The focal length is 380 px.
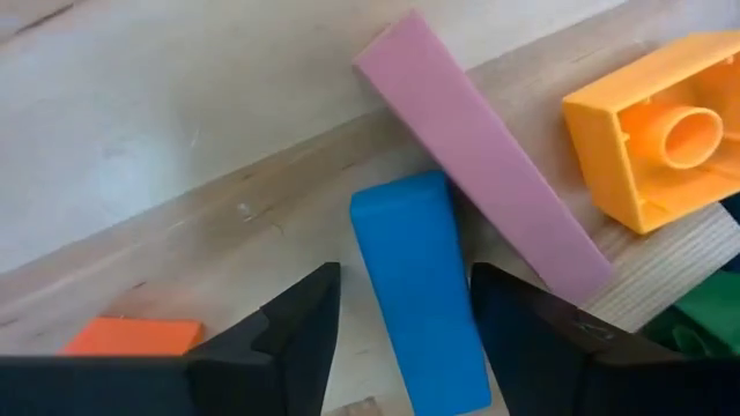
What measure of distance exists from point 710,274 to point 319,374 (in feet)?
0.360

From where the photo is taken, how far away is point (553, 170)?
4.00 inches

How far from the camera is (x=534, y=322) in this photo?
71 mm

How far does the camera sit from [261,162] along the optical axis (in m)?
0.098

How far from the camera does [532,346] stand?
0.237 ft

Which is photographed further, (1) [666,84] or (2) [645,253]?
(2) [645,253]

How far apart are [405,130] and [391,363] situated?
0.080 metres

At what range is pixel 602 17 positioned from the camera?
88mm

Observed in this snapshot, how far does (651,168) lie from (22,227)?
159mm

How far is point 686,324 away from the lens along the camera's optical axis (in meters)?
0.100

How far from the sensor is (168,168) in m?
0.097

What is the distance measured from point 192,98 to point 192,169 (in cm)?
1.8

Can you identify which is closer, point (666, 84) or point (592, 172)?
point (666, 84)

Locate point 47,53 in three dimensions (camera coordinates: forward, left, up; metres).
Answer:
(0.085, 0.074, 0.036)

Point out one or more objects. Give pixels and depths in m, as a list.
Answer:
- pink bar (480, 173): 0.084 m
- blue bar (419, 290): 0.097 m
- orange studded block (659, 110): 0.078 m

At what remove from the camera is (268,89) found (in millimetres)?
90

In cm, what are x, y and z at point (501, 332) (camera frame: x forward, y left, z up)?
(8.6, -2.9, -2.8)
